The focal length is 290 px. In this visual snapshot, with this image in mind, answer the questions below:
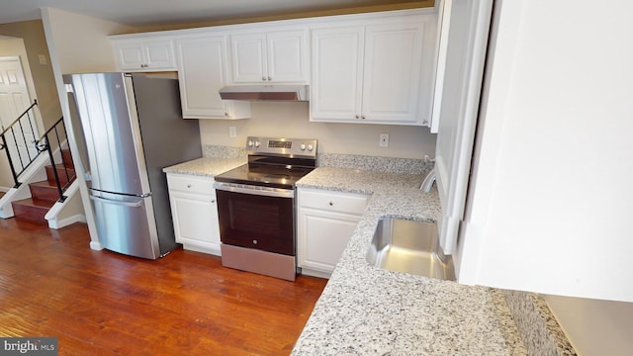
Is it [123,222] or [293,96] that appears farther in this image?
[123,222]

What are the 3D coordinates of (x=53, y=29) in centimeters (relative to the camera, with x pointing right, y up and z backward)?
(-223, 127, -249)

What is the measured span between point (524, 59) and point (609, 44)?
0.23 feet

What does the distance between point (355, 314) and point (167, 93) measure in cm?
267

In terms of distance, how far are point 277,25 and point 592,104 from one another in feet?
7.86

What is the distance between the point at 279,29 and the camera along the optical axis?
7.58 ft

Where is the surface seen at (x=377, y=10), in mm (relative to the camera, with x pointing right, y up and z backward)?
(487, 1342, -2350)

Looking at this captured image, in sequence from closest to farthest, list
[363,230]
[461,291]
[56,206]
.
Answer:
[461,291], [363,230], [56,206]

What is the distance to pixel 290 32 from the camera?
2.29 meters

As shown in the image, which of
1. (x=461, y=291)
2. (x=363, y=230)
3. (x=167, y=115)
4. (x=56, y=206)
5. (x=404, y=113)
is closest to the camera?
(x=461, y=291)

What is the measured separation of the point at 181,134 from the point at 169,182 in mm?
491

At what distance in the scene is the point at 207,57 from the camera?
8.44ft

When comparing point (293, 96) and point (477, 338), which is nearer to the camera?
point (477, 338)

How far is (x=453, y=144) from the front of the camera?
0.35 meters

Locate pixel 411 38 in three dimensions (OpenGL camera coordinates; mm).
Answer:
(659, 967, -2027)

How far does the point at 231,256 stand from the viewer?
2633 millimetres

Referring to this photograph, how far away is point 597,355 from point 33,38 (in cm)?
571

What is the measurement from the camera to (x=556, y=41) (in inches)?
10.3

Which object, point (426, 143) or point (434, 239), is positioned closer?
point (434, 239)

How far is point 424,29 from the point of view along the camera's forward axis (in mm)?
1980

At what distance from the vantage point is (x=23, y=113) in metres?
4.22

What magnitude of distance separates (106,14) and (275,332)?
306cm

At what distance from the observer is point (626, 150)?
274 millimetres
